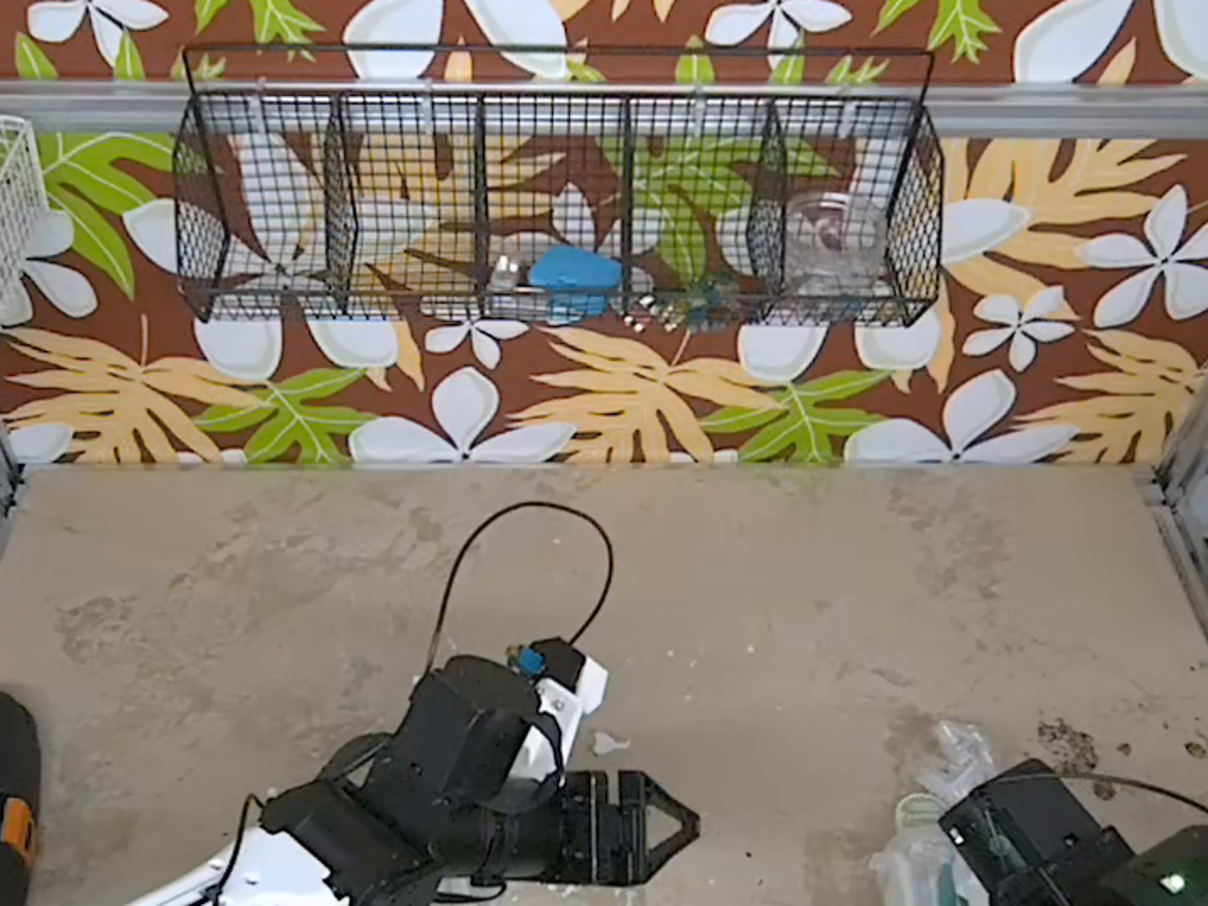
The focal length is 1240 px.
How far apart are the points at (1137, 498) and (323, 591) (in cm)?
80.2
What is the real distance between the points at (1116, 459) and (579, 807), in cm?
84.4
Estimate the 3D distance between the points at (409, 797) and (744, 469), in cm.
71.2
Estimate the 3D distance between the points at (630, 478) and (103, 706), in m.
0.542
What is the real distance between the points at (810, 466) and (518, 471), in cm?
30.4
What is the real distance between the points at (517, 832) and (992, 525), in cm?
69.9
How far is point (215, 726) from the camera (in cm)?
105.1
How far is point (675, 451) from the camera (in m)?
1.261
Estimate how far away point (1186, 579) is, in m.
1.183
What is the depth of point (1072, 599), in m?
1.147
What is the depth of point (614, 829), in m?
0.725
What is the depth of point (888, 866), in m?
0.849
